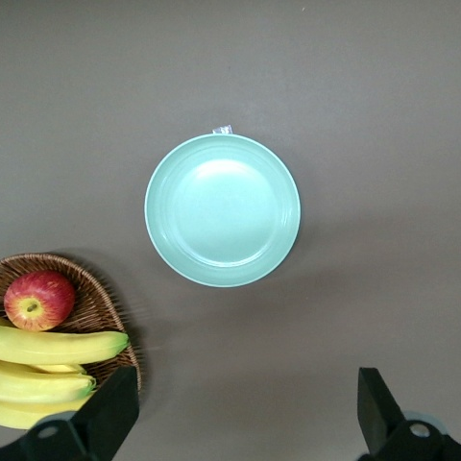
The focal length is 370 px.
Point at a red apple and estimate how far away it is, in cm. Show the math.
Pixel: (38, 299)
Edge pixels: (39, 271), (39, 330)
Size in the image = 330 - 271 = 59 px
Real size ≈ 7.3 cm
Depth = focal length * real size / size in the image = 370 * 7.3 / 59 = 45.8 cm
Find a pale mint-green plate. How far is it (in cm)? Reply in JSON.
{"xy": [223, 209], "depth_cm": 49.2}
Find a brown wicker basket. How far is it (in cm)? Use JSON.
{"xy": [97, 297], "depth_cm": 49.6}
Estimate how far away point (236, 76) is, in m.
0.468
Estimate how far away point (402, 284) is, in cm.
51.8
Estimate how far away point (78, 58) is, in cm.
46.2
